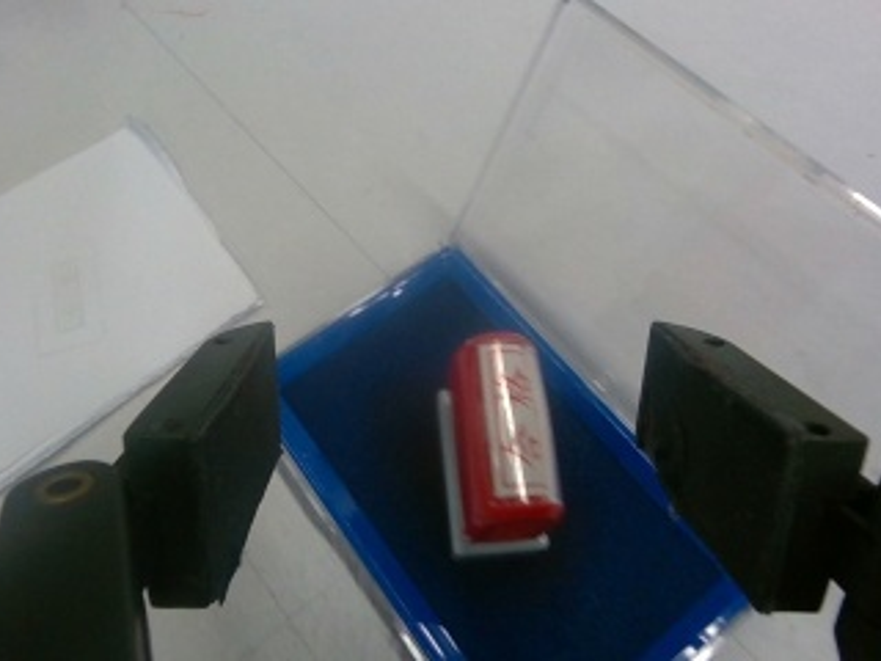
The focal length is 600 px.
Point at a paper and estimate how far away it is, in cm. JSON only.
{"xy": [12, 326], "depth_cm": 20.9}
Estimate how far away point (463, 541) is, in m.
0.152
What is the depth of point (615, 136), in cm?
24.0
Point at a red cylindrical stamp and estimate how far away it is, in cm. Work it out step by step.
Pixel: (510, 491)
Edge pixels: (488, 333), (517, 538)
Size in the image = sqrt((517 - 488)^2 + (538 - 333)^2) = 207 px
Real size: about 4.9 cm
Distance = focal length * real size / size in the image = 600 * 4.9 / 207 = 14.2 cm
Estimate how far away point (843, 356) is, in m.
0.196
